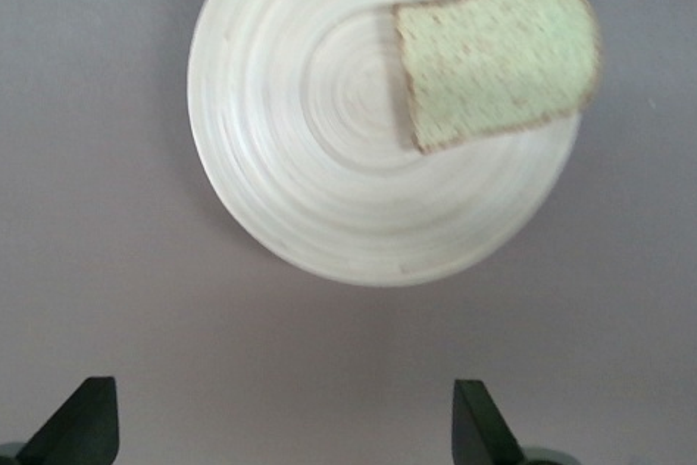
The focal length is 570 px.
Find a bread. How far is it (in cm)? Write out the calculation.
Position in the image: (500, 58)
Endpoints: (407, 79), (599, 40)
Apparent span = √((599 - 407)² + (79 - 40)²) = 196 px
Real span ≈ 14.1 cm
Distance = focal length × real span / apparent span = 570 × 14.1 / 196 = 41.0 cm
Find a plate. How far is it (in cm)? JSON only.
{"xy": [297, 91], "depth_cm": 44.9}
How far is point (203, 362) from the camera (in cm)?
50.4
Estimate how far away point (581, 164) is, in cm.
50.9
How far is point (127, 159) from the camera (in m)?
0.456
